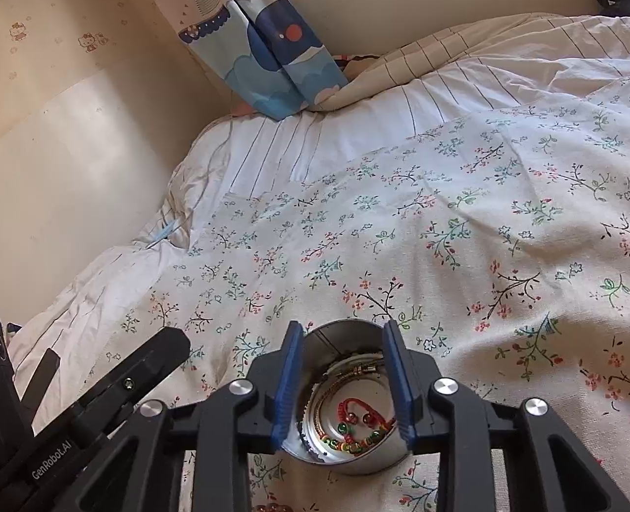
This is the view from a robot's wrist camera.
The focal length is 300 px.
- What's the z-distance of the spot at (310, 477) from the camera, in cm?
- About 17.0cm.
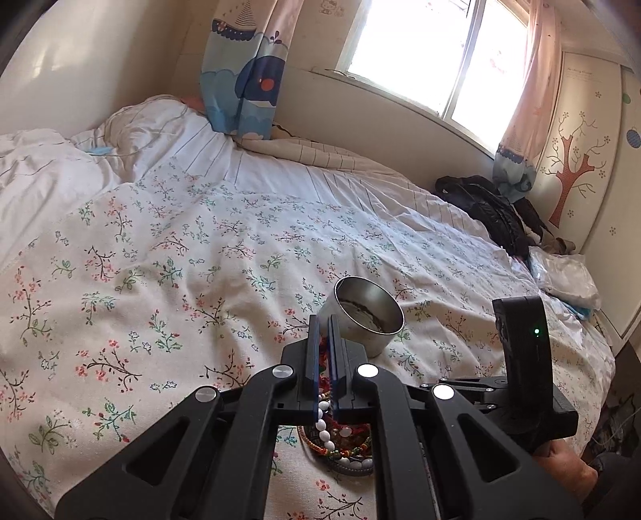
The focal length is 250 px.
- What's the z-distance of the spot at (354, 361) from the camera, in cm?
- About 8.8cm.
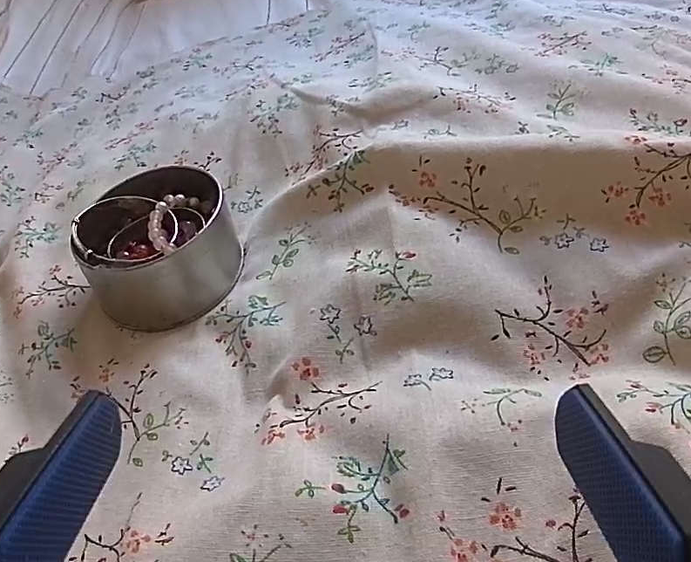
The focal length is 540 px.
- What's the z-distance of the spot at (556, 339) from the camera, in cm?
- About 23.0cm.
